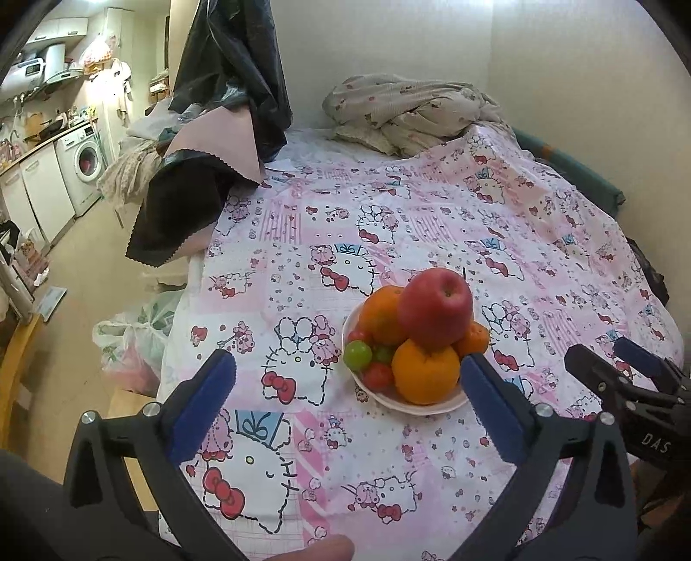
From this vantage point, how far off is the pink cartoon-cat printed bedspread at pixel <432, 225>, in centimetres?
~59.1 cm.

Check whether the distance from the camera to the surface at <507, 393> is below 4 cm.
No.

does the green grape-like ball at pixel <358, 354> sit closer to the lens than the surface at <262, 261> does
Yes.

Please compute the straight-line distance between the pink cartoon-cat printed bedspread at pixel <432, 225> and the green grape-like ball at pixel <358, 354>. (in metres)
~0.413 m.

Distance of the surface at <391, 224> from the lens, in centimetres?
~58.3 cm.

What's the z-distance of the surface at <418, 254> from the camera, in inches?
~20.3 in.

